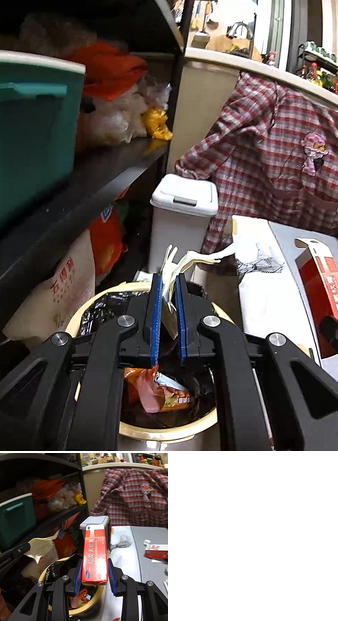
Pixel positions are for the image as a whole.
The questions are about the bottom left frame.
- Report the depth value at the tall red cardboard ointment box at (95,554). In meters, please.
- 0.119 m
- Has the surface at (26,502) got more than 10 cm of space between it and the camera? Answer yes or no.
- Yes
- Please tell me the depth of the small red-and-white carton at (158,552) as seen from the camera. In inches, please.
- 9.0 in
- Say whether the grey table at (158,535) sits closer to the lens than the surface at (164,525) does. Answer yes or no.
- Yes
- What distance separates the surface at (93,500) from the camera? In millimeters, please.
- 737 mm
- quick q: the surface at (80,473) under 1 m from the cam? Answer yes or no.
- Yes
